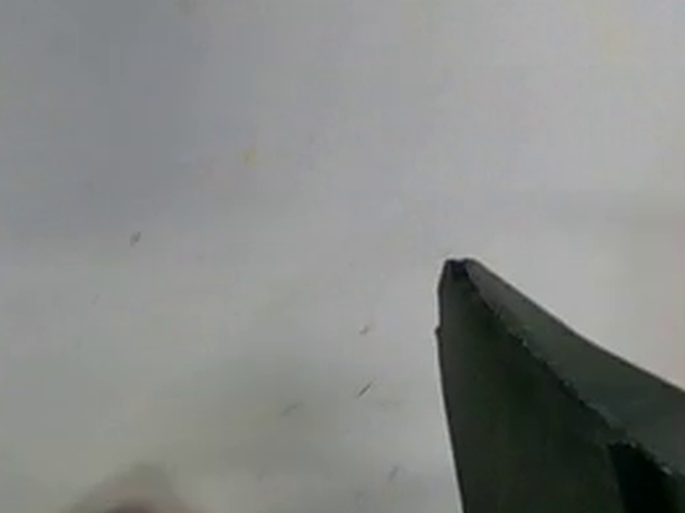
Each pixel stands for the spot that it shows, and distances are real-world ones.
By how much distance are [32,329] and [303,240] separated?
0.310 ft

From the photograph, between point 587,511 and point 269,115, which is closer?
point 587,511

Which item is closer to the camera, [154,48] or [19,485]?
[154,48]

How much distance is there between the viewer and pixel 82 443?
0.35 metres

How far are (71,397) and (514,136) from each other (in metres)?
0.18

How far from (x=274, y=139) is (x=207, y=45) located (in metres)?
0.04

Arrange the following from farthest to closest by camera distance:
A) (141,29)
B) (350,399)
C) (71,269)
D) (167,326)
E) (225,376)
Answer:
(350,399) → (225,376) → (167,326) → (71,269) → (141,29)

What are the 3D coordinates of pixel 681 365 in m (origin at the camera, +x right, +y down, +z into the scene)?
(0.156, 0.050, 0.495)

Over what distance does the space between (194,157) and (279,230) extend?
0.04 metres

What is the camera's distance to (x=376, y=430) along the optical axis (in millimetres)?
415

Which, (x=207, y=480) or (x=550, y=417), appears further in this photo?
(x=207, y=480)

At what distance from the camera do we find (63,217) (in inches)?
11.81

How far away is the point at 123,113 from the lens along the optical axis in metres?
0.29

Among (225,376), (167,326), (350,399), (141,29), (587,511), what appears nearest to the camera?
(587,511)

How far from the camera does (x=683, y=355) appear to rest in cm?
49.1

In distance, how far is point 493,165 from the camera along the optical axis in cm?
37.5

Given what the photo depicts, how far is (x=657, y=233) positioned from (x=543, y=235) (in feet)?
0.20

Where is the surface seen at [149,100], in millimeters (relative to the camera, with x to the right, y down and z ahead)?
(-57, -46, 294)

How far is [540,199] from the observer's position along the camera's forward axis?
39.5cm

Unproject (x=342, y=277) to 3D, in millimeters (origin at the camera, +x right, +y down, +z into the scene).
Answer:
(-1, 7, 366)

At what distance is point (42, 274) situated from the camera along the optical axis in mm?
306

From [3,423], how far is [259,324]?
9.1cm

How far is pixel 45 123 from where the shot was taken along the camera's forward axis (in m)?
0.28
